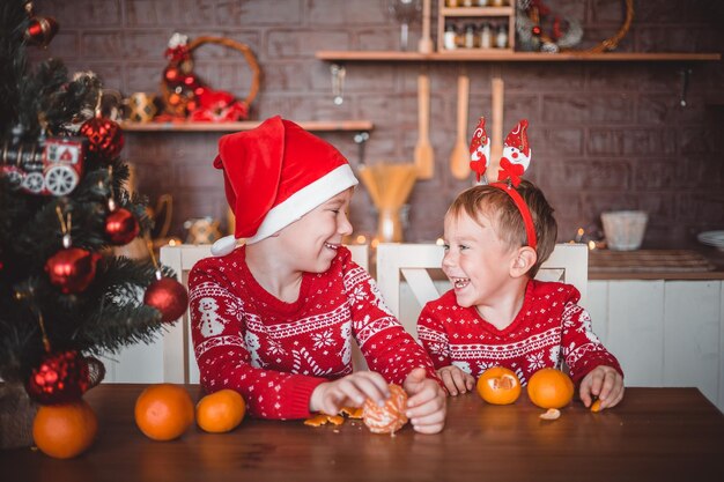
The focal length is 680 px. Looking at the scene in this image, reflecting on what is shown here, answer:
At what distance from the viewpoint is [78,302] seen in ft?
2.48

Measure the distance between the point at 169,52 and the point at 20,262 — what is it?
1.92m

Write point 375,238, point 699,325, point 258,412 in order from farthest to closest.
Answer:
point 375,238 → point 699,325 → point 258,412

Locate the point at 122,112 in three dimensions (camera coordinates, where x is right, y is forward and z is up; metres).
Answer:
(-0.90, 2.56, 0.48)

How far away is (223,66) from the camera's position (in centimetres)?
256

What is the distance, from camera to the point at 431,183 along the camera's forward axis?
102 inches

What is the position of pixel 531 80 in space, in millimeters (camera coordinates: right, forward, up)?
(634, 2553, 601)

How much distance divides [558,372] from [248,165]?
1.92 ft

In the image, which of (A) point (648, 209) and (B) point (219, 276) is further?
(A) point (648, 209)

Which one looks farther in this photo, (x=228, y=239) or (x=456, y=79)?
(x=456, y=79)

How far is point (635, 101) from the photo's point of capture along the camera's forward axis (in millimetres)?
2551

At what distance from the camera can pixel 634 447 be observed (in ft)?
2.64

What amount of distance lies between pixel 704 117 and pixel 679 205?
0.34 m

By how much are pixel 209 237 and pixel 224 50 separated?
717 mm

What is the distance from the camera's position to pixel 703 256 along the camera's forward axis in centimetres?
228

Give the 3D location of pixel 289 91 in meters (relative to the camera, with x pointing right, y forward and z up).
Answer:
(-0.27, 2.56, 0.56)

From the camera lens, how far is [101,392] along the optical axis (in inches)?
39.3

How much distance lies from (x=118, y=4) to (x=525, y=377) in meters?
2.10

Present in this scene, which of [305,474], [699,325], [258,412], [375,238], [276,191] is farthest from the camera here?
[375,238]

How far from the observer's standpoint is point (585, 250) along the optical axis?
138 centimetres

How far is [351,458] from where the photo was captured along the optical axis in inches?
30.5

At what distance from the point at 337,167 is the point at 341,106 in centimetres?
143

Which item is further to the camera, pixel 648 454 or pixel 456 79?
pixel 456 79
